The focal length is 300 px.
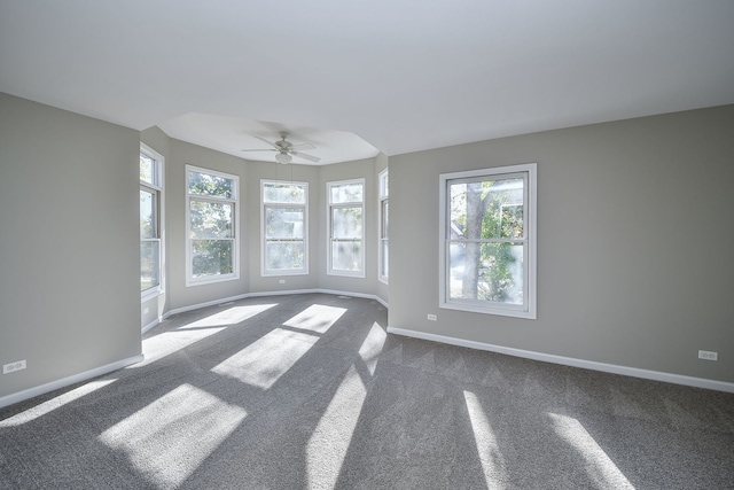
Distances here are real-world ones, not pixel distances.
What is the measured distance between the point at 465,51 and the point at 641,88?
1.62 m

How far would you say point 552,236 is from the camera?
10.7 ft

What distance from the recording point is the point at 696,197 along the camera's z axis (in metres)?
2.71

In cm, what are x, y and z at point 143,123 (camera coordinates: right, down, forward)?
(-230, -125, 305)

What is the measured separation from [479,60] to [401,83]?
1.87 ft

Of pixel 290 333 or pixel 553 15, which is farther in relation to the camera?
pixel 290 333

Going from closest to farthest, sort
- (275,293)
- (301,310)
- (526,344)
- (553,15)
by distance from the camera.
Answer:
(553,15), (526,344), (301,310), (275,293)

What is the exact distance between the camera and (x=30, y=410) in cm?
232

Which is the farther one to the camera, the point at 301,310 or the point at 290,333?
the point at 301,310

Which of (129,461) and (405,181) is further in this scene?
(405,181)

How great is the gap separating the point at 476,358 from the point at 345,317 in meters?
2.22

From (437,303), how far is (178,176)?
15.2ft

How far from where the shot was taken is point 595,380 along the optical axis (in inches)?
112

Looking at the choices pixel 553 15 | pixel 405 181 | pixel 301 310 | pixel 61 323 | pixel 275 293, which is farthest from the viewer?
pixel 275 293

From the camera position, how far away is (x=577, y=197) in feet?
10.3

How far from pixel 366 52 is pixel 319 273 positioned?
215 inches

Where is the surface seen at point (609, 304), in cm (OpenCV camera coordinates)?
(247, 61, 302)

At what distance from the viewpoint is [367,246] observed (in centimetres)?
628

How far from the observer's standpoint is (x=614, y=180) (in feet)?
9.77

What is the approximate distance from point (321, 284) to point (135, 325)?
12.9 ft

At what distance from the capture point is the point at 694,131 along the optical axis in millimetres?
2697

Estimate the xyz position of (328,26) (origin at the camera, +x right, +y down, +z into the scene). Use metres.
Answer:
(-0.22, -1.23, 1.67)

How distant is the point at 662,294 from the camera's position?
2826 mm
